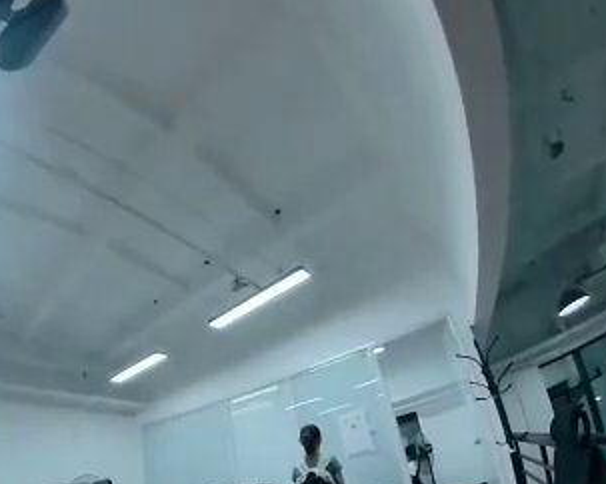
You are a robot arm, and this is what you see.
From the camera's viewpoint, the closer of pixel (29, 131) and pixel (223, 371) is pixel (29, 131).
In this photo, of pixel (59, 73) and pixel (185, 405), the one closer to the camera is pixel (59, 73).
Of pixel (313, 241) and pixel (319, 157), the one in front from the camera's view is pixel (319, 157).
